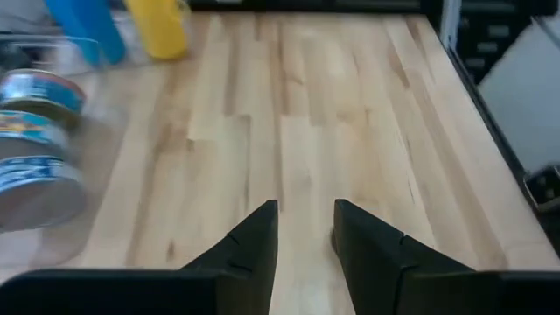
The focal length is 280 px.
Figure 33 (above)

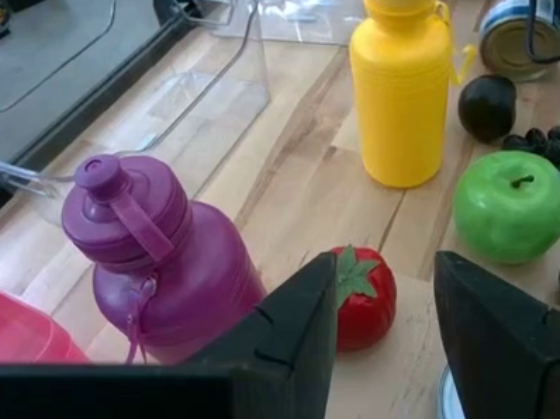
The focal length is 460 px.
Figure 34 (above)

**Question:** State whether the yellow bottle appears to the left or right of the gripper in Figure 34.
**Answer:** right

